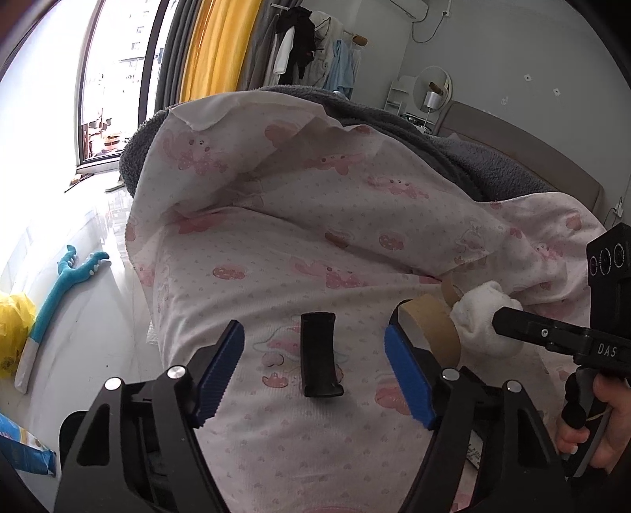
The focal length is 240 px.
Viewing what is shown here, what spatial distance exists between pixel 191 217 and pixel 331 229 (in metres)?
0.160

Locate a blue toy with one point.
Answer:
(67,284)

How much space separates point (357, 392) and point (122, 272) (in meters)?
0.888

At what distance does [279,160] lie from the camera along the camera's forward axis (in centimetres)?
24.2

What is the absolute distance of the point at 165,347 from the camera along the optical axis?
166 millimetres

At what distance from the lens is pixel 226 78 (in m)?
1.273

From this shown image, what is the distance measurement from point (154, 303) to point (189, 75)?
5.590 ft

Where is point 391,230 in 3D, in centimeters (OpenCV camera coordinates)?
(8.4, -3.4, 25.2)

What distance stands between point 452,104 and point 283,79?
1475 millimetres

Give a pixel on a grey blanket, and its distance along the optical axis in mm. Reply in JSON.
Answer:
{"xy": [493, 158], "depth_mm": 303}

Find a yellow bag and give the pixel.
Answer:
[12,328]

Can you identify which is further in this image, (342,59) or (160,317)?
(342,59)

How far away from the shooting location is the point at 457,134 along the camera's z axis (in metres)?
1.522

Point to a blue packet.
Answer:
[20,450]

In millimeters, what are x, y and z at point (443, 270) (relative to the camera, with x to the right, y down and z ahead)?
(153, 11, 258)

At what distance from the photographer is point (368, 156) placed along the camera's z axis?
26.7 cm

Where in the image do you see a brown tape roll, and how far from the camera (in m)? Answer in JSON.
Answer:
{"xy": [432, 328], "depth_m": 0.123}

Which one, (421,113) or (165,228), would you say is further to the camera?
(421,113)

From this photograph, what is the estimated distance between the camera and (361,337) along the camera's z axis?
0.162 meters

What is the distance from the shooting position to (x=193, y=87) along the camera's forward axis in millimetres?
1201

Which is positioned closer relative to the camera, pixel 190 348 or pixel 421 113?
pixel 190 348

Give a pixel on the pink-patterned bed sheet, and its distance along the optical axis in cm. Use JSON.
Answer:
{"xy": [276, 253], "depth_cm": 22.8}

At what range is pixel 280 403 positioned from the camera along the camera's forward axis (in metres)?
0.117
